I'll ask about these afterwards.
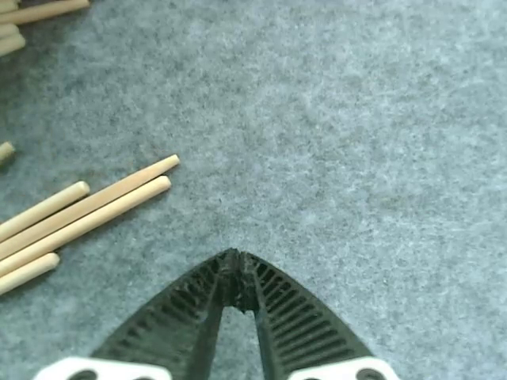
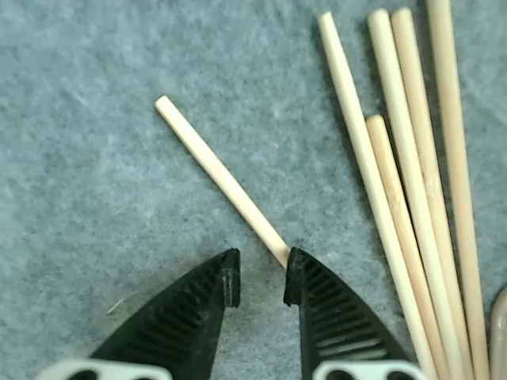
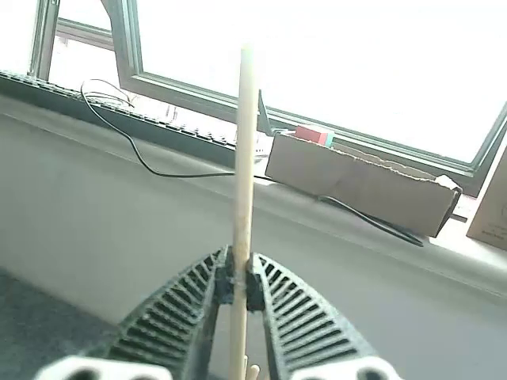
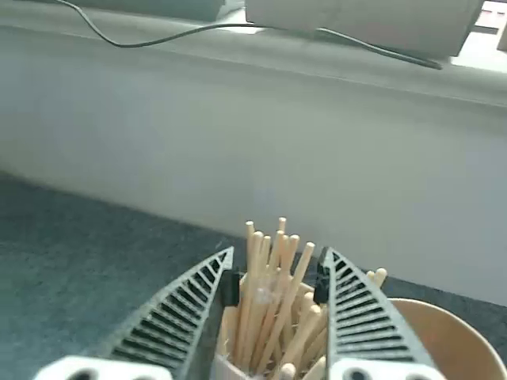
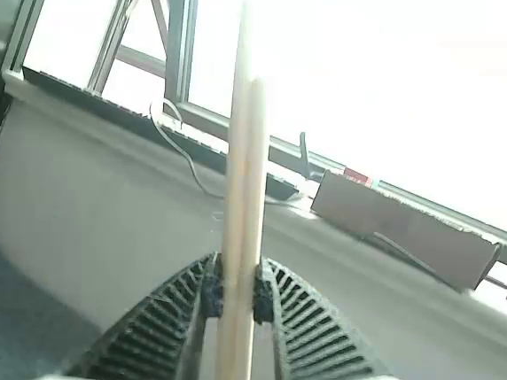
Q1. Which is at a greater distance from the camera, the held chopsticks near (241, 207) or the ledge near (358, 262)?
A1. The ledge

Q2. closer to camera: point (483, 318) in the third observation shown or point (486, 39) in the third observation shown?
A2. Point (483, 318) in the third observation shown

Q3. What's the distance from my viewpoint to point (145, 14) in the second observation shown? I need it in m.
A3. 0.104m

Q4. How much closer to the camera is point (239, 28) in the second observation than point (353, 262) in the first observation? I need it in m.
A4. 0.031m

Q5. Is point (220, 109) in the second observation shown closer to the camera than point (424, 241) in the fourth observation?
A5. Yes

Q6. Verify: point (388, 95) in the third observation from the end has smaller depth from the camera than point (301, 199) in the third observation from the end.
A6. No

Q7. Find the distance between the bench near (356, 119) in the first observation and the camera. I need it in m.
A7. 0.146m

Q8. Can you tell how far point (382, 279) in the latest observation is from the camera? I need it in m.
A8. 0.415m

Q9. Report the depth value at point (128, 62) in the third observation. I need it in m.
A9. 0.835m

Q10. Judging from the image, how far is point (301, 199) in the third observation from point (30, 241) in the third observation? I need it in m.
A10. 0.435m

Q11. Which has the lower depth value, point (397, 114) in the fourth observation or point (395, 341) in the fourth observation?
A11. Point (395, 341) in the fourth observation

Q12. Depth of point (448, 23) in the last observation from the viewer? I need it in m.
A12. 0.667m

